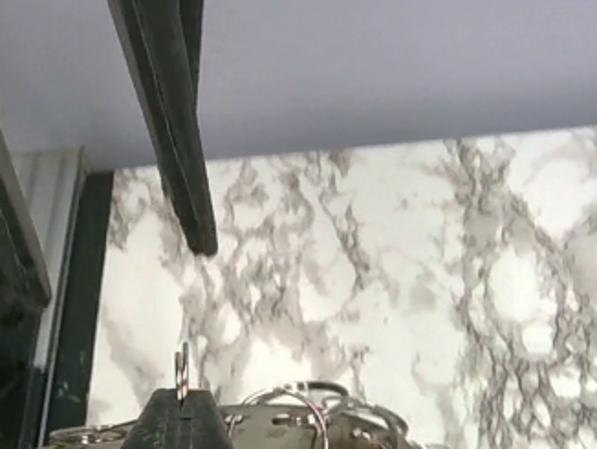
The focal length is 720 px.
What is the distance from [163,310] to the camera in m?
0.60

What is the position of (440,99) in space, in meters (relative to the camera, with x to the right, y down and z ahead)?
(0.142, -0.124, 0.771)

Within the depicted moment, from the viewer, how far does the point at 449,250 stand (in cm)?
64.4

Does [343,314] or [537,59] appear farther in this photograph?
[537,59]

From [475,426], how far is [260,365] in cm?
16.5

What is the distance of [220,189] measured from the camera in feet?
2.33

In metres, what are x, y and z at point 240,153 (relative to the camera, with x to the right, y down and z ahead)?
(-0.063, -0.076, 0.788)

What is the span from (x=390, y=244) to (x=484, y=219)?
8.9 centimetres

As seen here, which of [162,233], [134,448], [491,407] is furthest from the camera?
[162,233]

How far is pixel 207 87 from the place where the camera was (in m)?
0.73

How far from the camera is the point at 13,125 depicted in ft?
2.42

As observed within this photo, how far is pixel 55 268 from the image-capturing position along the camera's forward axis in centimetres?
63.9

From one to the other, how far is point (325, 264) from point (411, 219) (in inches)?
3.77

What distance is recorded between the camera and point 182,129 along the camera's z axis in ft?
0.41

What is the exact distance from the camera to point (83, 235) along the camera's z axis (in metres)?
0.67

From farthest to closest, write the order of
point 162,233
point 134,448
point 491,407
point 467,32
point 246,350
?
1. point 467,32
2. point 162,233
3. point 246,350
4. point 491,407
5. point 134,448

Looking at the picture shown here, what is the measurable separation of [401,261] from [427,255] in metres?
0.02

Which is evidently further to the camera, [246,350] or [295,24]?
[295,24]

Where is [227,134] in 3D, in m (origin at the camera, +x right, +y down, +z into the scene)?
(-0.075, -0.093, 0.772)

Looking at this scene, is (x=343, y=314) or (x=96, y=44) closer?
(x=343, y=314)

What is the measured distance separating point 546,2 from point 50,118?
19.24 inches

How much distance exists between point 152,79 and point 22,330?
1.591 feet

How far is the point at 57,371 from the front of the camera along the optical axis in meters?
0.56
